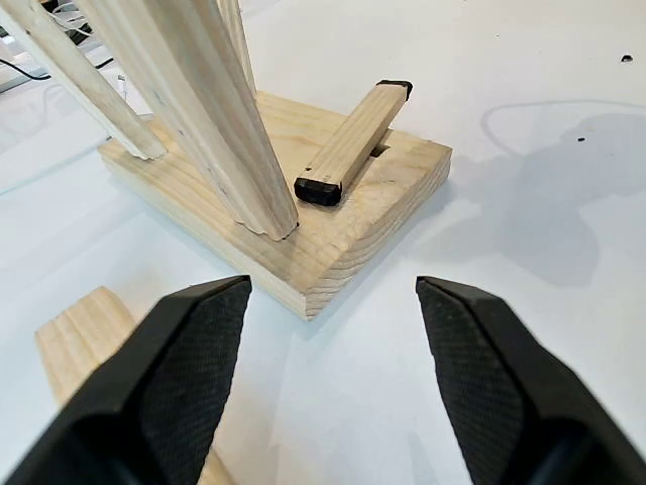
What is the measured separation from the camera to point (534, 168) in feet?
0.66

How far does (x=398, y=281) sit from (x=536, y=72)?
10.46 inches

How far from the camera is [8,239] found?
8.98 inches

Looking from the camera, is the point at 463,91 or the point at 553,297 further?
the point at 463,91

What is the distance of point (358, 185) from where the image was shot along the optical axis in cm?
17.6

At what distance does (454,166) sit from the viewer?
0.21 meters

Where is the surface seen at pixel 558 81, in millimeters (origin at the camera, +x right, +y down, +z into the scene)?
(199, -159, 265)

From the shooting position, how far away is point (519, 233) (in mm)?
171

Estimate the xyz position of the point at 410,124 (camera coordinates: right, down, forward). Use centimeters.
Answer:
(6.7, -11.6, 25.3)

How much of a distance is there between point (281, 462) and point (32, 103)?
590mm

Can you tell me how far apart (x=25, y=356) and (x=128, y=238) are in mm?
85

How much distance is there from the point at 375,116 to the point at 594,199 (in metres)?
0.14

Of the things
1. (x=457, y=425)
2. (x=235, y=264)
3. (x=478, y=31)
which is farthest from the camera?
(x=478, y=31)

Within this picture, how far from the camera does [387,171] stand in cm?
18.0

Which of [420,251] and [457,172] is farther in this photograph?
[457,172]

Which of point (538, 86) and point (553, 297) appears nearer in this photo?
point (553, 297)

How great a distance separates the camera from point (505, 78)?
0.911 feet

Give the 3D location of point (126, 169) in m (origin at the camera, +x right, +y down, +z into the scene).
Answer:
(-0.145, -0.069, 0.220)

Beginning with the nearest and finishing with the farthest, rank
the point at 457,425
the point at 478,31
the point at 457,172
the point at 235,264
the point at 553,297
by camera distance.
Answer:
the point at 457,425
the point at 553,297
the point at 235,264
the point at 457,172
the point at 478,31

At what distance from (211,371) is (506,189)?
19.8 centimetres

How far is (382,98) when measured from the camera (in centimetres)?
21.6

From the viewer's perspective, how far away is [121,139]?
0.685 ft

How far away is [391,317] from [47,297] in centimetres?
20.5
